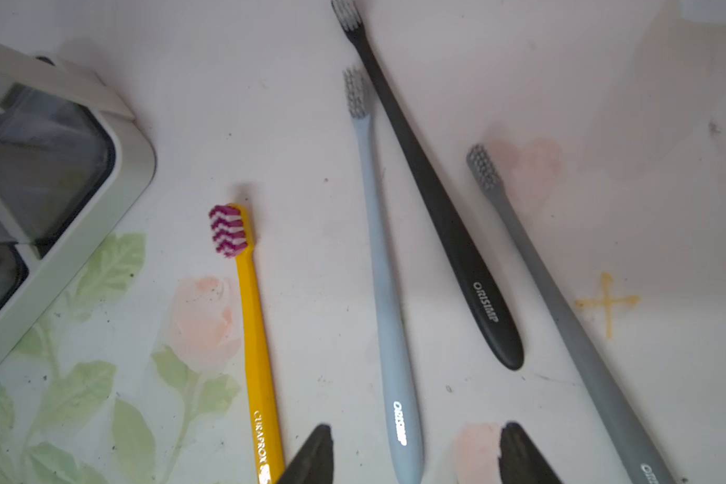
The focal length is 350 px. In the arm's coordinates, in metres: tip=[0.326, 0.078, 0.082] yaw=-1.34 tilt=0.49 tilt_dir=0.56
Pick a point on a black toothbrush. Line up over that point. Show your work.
Black toothbrush: pixel (489, 310)
Spot straight below the gripper: (444, 351)
Offset right in the image ~ 0.020 m
Offset up in the image ~ 0.021 m
Image right, in the arm's axes = (cos(yaw), sin(yaw)) = (cos(-1.34), sin(-1.34)) = (0.229, -0.973)
Image up, in the arm's axes = (-sin(yaw), cos(yaw)) = (0.973, 0.229)
Move = offset right * image right + offset up * image up = 0.020 * (0.229, -0.973) + 0.021 * (0.973, 0.229) = (0.025, -0.015) m
Target = tip + move = (0.326, 0.078) + (0.025, -0.015) = (0.351, 0.063) m
Length of the move = sqrt(0.025**2 + (-0.015)**2) = 0.029 m
Lined up already (within 0.02 m)? 0.029 >= 0.02, so no
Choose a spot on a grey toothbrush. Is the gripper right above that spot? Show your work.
Grey toothbrush: pixel (395, 362)
Spot straight below the gripper: (444, 351)
Offset right in the image ~ -0.024 m
Offset up in the image ~ -0.006 m
Image right, in the arm's axes = (cos(yaw), sin(yaw)) = (cos(-1.34), sin(-1.34)) = (0.229, -0.973)
Image up, in the arm's axes = (-sin(yaw), cos(yaw)) = (0.973, 0.229)
Move = offset right * image right + offset up * image up = -0.024 * (0.229, -0.973) + (-0.006) * (0.973, 0.229) = (-0.011, 0.022) m
Target = tip + move = (0.326, 0.078) + (-0.011, 0.022) = (0.315, 0.100) m
Length of the move = sqrt((-0.011)**2 + 0.022**2) = 0.025 m
Lined up (within 0.02 m)? 0.025 >= 0.02, so no
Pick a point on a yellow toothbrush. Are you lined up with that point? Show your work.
Yellow toothbrush: pixel (227, 216)
Spot straight below the gripper: (444, 351)
Offset right in the image ~ -0.102 m
Offset up in the image ~ 0.059 m
Image right, in the arm's axes = (cos(yaw), sin(yaw)) = (cos(-1.34), sin(-1.34)) = (0.229, -0.973)
Image up, in the arm's axes = (-sin(yaw), cos(yaw)) = (0.973, 0.229)
Move = offset right * image right + offset up * image up = -0.102 * (0.229, -0.973) + 0.059 * (0.973, 0.229) = (0.034, 0.113) m
Target = tip + move = (0.326, 0.078) + (0.034, 0.113) = (0.360, 0.191) m
Length of the move = sqrt(0.034**2 + 0.113**2) = 0.118 m
Lined up (within 0.02 m)? 0.118 >= 0.02, so no
